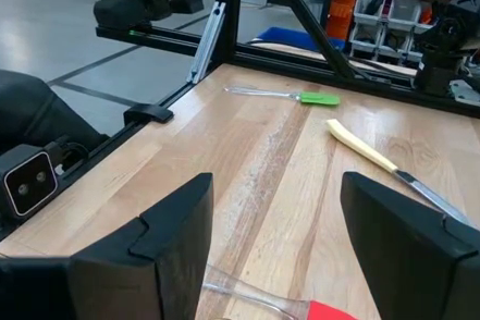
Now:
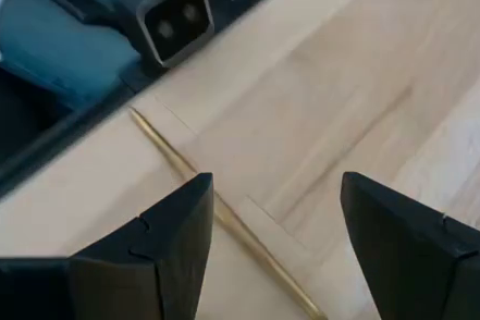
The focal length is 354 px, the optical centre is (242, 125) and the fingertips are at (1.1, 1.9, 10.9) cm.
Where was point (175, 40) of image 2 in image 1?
[30, 198]
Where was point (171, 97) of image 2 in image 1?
[27, 238]
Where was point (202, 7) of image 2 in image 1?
[50, 174]
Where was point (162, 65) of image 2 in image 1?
[21, 217]
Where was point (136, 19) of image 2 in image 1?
[3, 183]
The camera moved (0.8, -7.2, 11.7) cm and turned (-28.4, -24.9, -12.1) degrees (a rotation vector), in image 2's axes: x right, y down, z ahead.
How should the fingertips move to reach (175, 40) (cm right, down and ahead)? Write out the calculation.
Match in image 1: (30, 198)
Lens distortion: small
Without the rotation = (30, 198) rotated by (28.4, 24.9, 12.1) degrees = (210, -8)
Disparity in y = -8 − 40 = -48 px
Pixels from centre = -8 − 125 = -133 px
Depth = (focal length × move down − pixels from centre × move ahead) ÷ disparity = (354 × (-7.2) − (-133) × 11.7) ÷ (-48) = (-2548.8 − (-1556.1)) ÷ (-48) = -992.7 ÷ (-48) = 20.7 cm
Right of the camera = (x − centre x) × depth ÷ focal length = (175 − 242) × 20.7 ÷ 354 = -3.9 cm
Down from the camera = (y − centre y) × depth ÷ focal length = (40 − 125) × 20.7 ÷ 354 = -5.0 cm
Offset = (right, down, depth) − fingertips = (-3.9, -5.0, 20.7) − (1.1, 1.9, 10.9) = (-5.0, -6.9, 9.8) cm
Between the fingers? no
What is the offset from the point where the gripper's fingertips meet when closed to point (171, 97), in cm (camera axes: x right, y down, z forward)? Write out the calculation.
Match in image 1: (27, 238)
Lens distortion: small
Without the rotation = (27, 238) rotated by (28.4, 24.9, 12.1) degrees = (206, 28)
Disparity in y = 28 − 97 = -69 px
Pixels from centre = 28 − 125 = -97 px
Depth = (focal length × move down − pixels from centre × move ahead) ÷ disparity = (354 × (-7.2) − (-97) × 11.7) ÷ (-69) = (-2548.8 − (-1134.9)) ÷ (-69) = -1413.9 ÷ (-69) = 20.5 cm
Right of the camera = (x − centre x) × depth ÷ focal length = (171 − 242) × 20.5 ÷ 354 = -4.1 cm
Down from the camera = (y − centre y) × depth ÷ focal length = (97 − 125) × 20.5 ÷ 354 = -1.6 cm
Offset = (right, down, depth) − fingertips = (-4.1, -1.6, 20.5) − (1.1, 1.9, 10.9) = (-5.2, -3.5, 9.6) cm
Between the fingers? no
